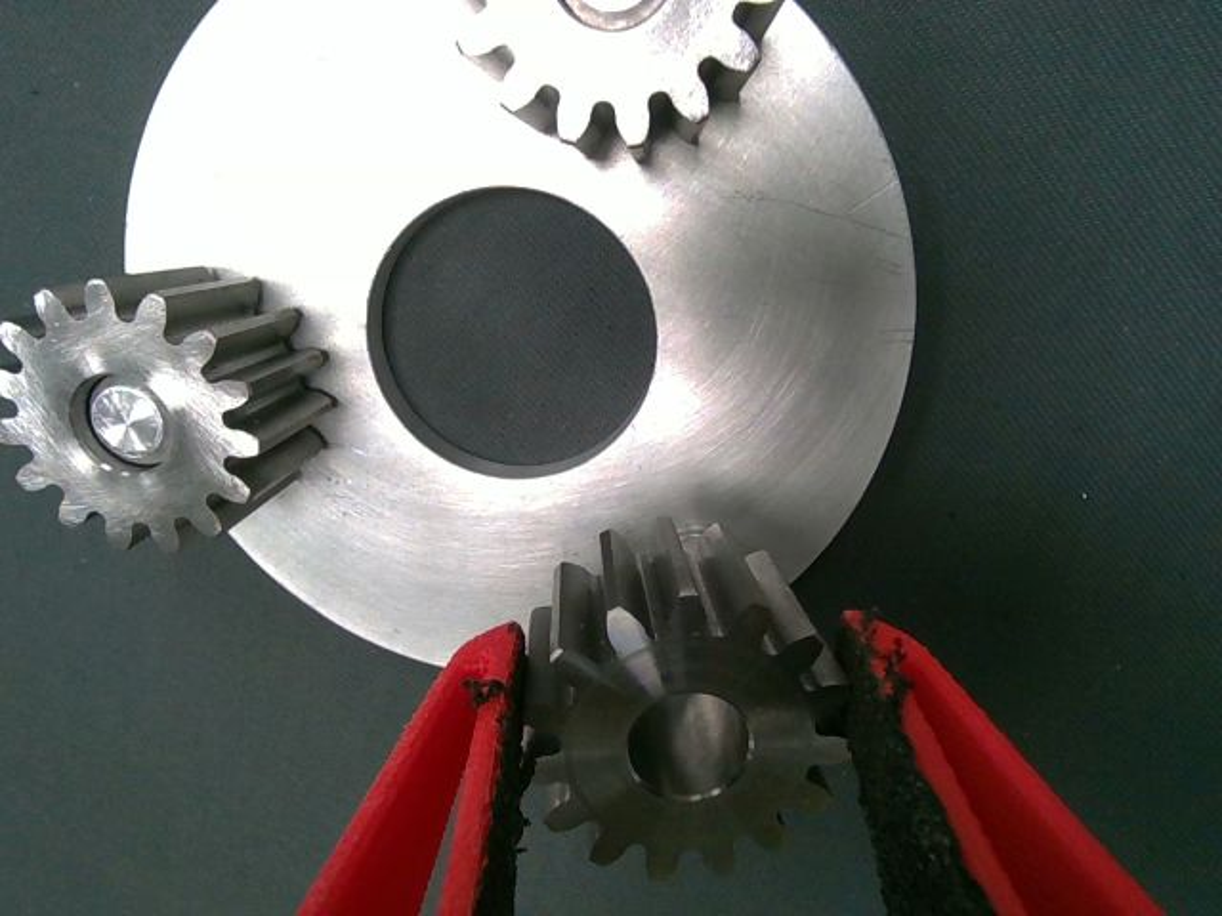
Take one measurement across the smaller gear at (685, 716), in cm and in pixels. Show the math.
Physical span ≈ 4.3 cm
Opposite edges: (667, 519), (699, 854)
Apparent span = sqrt((699 - 667)^2 + (854 - 519)^2) = 337 px
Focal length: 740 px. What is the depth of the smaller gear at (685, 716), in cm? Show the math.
Depth = focal length * physical span / apparent span = 740 * 4.3 / 337 = 9.4 cm
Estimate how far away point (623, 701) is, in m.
0.084
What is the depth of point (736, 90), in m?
0.105
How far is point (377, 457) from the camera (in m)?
0.135
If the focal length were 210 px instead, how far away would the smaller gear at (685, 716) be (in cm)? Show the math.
Depth = focal length * physical span / apparent span = 210 * 4.3 / 337 = 2.7 cm
